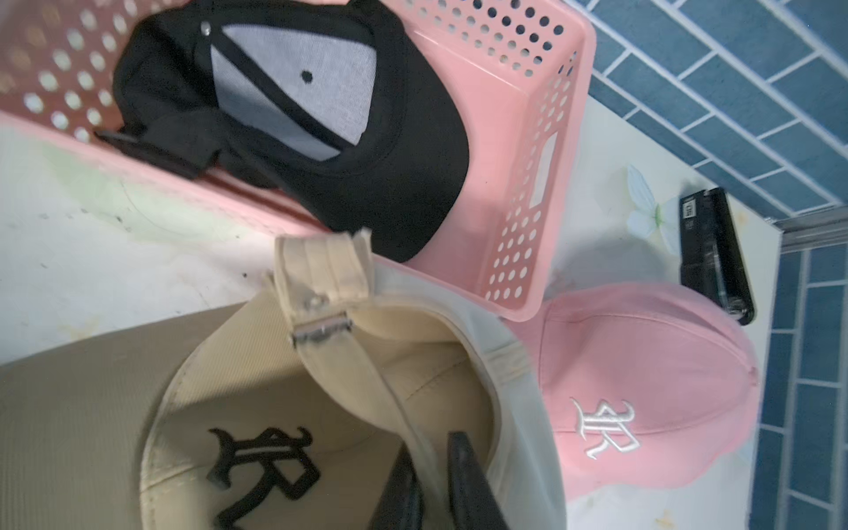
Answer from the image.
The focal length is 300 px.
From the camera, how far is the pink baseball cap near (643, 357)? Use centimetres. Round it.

22

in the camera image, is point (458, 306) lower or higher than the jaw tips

higher

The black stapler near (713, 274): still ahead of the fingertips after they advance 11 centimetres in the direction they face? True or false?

true

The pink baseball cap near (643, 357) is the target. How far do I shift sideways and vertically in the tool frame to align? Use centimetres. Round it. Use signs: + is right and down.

[16, 6]

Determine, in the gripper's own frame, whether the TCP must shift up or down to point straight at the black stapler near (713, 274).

down

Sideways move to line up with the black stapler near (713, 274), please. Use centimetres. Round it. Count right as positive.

33

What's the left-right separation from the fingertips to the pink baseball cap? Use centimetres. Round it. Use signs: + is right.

16

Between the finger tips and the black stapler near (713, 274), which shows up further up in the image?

the black stapler near (713, 274)

